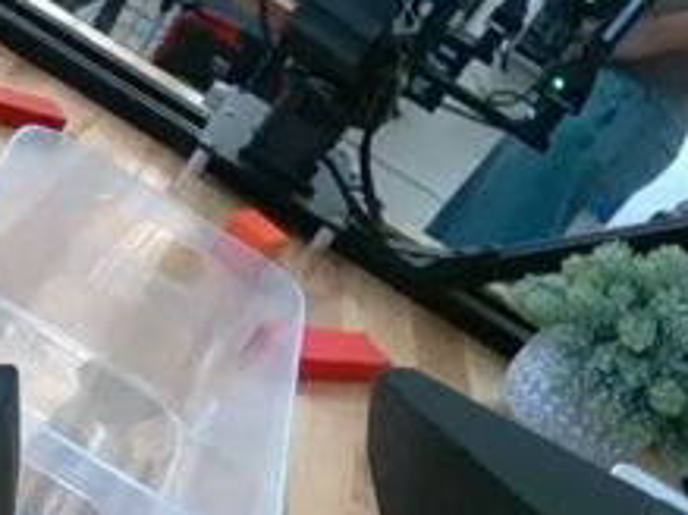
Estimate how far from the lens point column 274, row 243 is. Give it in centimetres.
65.3 centimetres

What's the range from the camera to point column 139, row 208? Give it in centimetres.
43.5 centimetres

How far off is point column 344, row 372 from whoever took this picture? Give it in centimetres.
59.9 centimetres

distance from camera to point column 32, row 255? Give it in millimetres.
439 millimetres

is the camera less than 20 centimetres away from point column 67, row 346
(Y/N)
N

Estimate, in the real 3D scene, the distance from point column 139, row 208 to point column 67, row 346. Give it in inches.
2.9 inches

